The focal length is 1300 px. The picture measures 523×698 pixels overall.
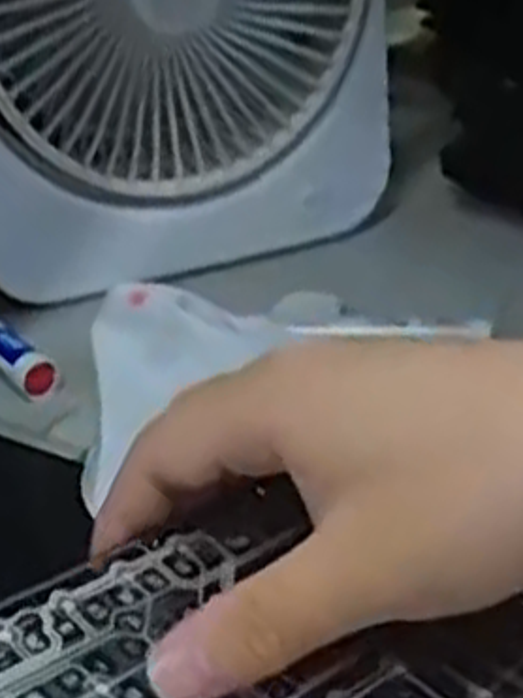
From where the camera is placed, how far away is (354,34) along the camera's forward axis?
56.8 cm

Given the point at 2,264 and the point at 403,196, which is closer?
the point at 2,264

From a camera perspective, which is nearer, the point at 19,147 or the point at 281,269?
the point at 19,147

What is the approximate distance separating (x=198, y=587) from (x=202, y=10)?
28.6 cm

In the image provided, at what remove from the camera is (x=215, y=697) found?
29.3cm

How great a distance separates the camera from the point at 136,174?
562 mm

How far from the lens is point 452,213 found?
0.628 m

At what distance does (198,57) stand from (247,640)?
0.313m

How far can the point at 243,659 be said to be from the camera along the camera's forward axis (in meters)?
0.291

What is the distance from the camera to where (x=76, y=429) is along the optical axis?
481 millimetres

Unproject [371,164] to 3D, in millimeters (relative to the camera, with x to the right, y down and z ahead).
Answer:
(49, -82, 607)

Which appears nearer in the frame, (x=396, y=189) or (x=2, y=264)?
(x=2, y=264)

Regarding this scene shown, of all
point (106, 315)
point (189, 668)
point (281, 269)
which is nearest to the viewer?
point (189, 668)

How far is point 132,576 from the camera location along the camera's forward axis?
32.5 centimetres

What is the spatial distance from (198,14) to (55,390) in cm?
16.0

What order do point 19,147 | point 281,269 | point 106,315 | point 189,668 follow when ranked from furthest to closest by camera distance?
point 281,269 > point 19,147 > point 106,315 > point 189,668

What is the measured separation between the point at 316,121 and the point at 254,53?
4.4cm

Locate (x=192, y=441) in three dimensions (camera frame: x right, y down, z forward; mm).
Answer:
(-17, 23, 319)

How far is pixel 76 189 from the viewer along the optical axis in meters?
0.550

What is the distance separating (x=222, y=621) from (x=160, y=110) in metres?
0.303

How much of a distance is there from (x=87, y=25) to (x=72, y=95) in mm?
34

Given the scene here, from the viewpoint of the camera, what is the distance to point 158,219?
1.859ft

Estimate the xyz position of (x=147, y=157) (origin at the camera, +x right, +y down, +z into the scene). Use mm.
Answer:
(-48, -79, 557)
